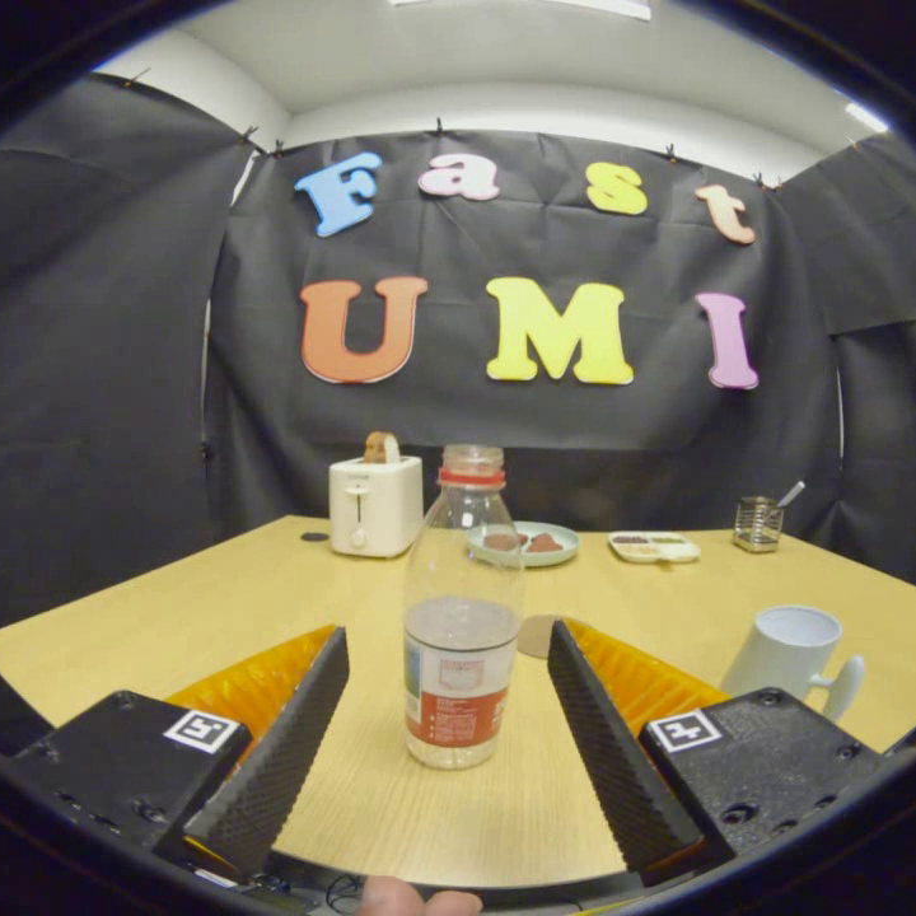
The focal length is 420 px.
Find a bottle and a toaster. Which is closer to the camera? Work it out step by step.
Bottle: at (462, 587), depth ≈ 18.4 cm
Toaster: at (377, 498), depth ≈ 63.9 cm
Compare the depths: 18.4 < 63.9
Closer to the camera: bottle
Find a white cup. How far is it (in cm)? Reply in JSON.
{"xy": [784, 638], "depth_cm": 19.5}
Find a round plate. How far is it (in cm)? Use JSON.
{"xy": [529, 529], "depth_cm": 80.2}
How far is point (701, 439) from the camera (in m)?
0.900
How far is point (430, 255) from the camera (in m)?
0.932
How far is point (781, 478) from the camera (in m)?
0.885
